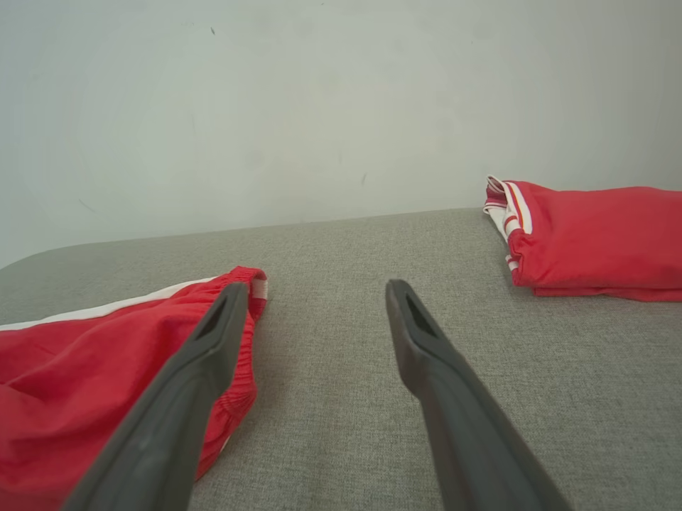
closer one (the spot at pixel <630, 348>, the spot at pixel <262, 314>)	The spot at pixel <630, 348>
closest between the spot at pixel <234, 126> and the spot at pixel <599, 317>	The spot at pixel <599, 317>
the spot at pixel <464, 27> depth value	44cm
the spot at pixel <564, 355> camera range	19cm
